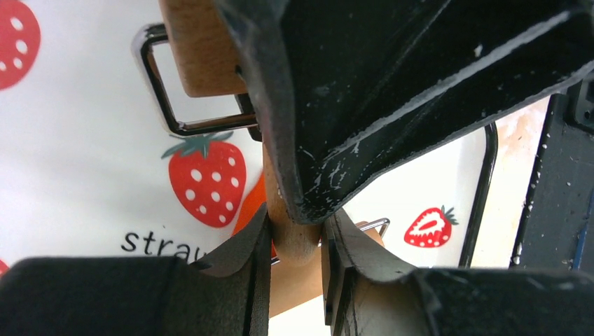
### What distance separates pixel (69, 164) from the camera (cm)?
around 17.0 centimetres

### Range to pixel (130, 232) (cm)?
around 17.8 centimetres

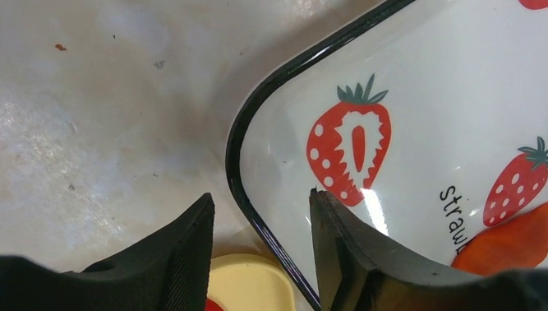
### What distance separates pixel (403, 65) from the camera (cm)?
around 17.0 centimetres

### Range to pixel (343, 74) (cm)?
around 16.2 centimetres

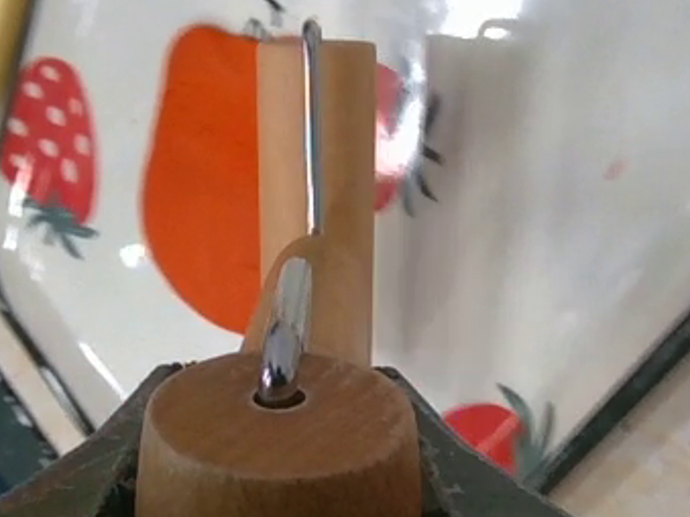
### What distance separates pixel (180, 226) from the camera (cm)?
around 33.3 centimetres

### Range to pixel (528, 106) (cm)?
around 23.1 centimetres

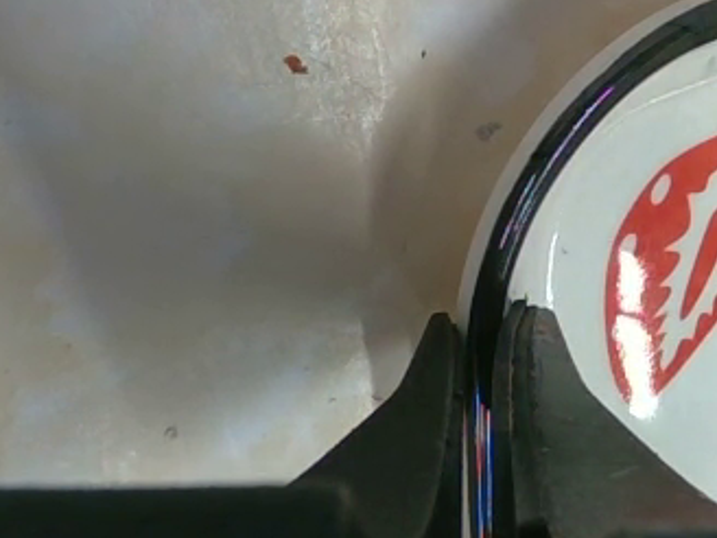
### What distance separates pixel (193, 329) from the camera (cm)?
around 13.6 centimetres

### Range to pixel (541, 523) (cm)?
around 7.3 centimetres

